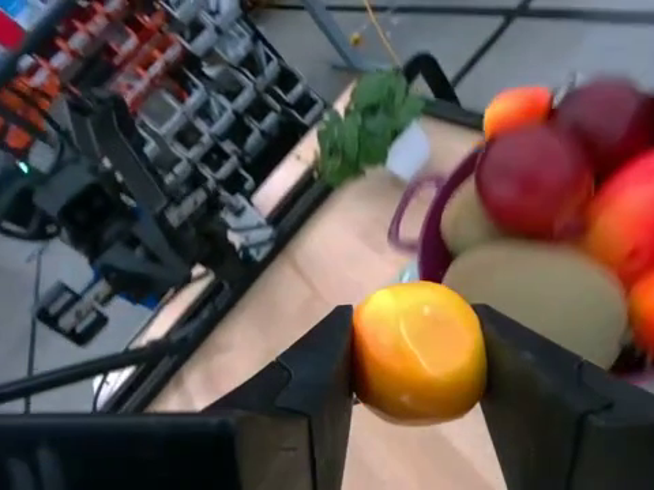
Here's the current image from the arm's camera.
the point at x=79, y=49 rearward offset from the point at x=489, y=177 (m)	1.851
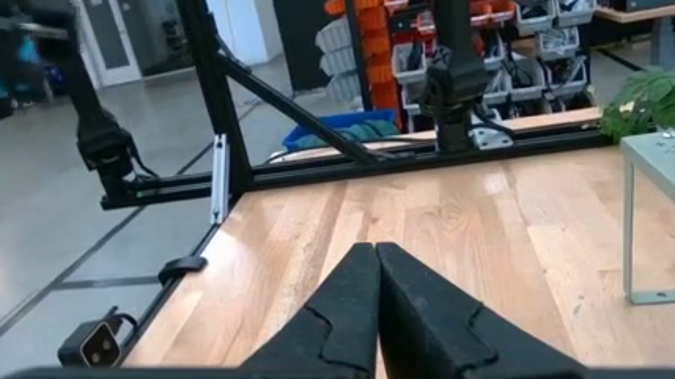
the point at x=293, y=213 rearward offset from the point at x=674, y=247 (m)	0.259
